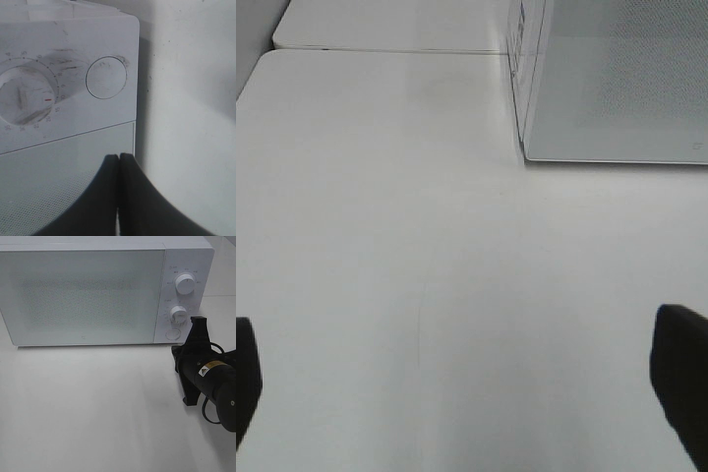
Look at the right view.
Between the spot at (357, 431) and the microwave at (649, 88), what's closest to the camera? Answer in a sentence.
From the camera's viewpoint, the closer of the spot at (357, 431) and the microwave at (649, 88) is the spot at (357, 431).

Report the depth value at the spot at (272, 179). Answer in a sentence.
Relative to the camera, the spot at (272, 179) sits at a depth of 51.6 cm.

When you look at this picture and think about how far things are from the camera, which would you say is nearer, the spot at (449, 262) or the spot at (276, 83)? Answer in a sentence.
Of the spot at (449, 262) and the spot at (276, 83), the camera is closer to the spot at (449, 262).

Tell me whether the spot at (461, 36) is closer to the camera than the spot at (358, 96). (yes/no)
No

